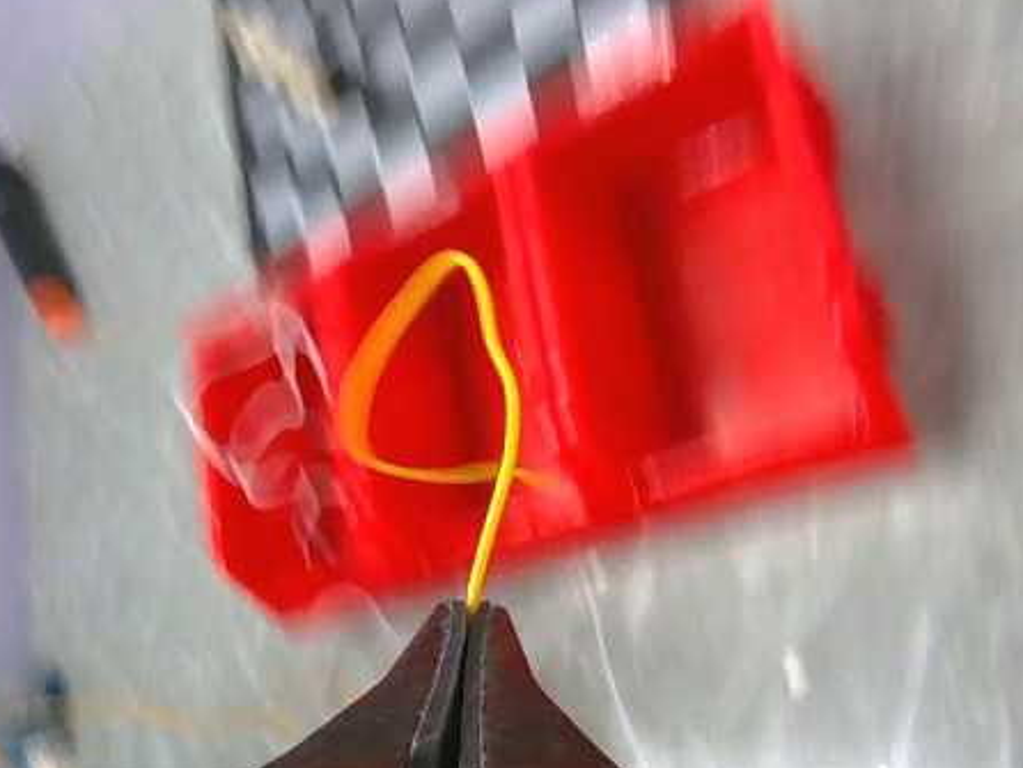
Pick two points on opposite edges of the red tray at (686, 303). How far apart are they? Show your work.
Actual span ≈ 17.1 cm
Opposite edges: (474, 176), (581, 539)
Apparent span = √((581 - 474)² + (539 - 176)²) = 378 px
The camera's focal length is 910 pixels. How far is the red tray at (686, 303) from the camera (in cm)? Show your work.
Depth = focal length × actual span / apparent span = 910 × 17.1 / 378 = 41.2 cm
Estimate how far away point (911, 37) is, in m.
0.372
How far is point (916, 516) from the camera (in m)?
0.358
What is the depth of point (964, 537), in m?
0.347
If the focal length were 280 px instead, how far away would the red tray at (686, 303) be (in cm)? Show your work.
Depth = focal length × actual span / apparent span = 280 × 17.1 / 378 = 12.7 cm
